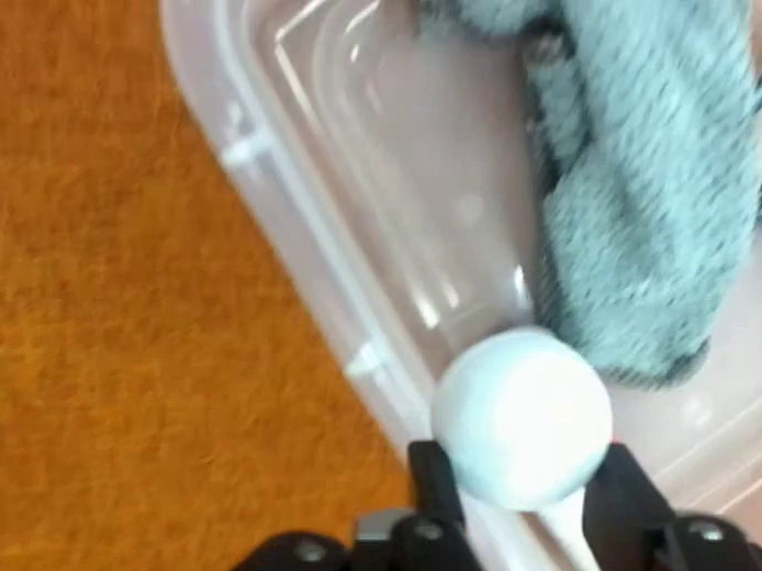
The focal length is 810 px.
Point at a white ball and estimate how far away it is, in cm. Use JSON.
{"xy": [523, 413], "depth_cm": 15.6}
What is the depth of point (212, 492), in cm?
38.2
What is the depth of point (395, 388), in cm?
23.0
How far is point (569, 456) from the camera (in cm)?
15.8
